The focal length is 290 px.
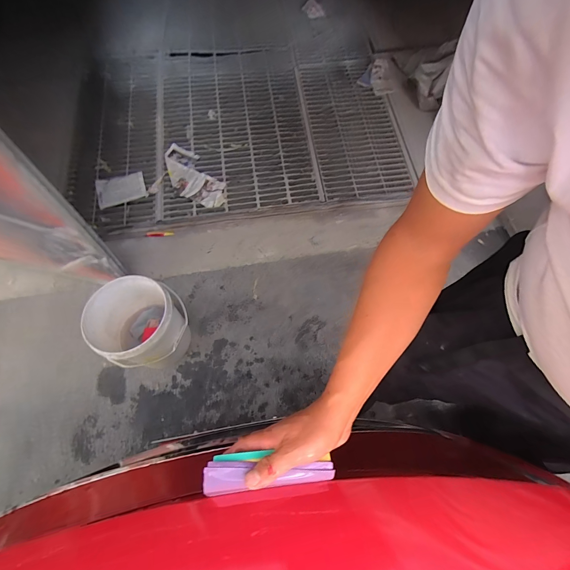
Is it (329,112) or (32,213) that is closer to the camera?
(32,213)

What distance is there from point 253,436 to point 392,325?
21.8cm

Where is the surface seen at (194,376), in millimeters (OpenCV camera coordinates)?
(-416, 424, 1324)

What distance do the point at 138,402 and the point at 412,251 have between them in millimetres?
1370

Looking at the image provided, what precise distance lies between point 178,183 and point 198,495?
1757 mm

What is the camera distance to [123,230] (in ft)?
5.56

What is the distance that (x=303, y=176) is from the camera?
1.90 metres

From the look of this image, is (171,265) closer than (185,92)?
Yes

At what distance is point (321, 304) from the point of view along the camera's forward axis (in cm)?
148.2

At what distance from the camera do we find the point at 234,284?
153.5 centimetres

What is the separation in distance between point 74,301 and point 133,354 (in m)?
0.78

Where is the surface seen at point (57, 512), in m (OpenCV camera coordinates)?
(-0.406, 0.406, 0.510)

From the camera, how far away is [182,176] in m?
1.83

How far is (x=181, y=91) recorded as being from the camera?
89.59 inches

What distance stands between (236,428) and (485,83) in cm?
87.1

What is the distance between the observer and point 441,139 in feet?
0.84

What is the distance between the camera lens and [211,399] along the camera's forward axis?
1.28m

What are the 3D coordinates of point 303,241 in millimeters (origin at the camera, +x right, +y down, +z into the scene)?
(107, -249, 1673)

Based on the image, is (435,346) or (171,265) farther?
(171,265)

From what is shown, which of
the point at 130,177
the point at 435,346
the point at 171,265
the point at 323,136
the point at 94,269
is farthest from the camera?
the point at 323,136

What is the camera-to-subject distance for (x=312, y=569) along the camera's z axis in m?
0.50

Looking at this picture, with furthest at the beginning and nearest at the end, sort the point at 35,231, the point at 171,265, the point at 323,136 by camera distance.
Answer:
1. the point at 323,136
2. the point at 171,265
3. the point at 35,231

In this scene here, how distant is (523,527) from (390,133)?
7.650 feet
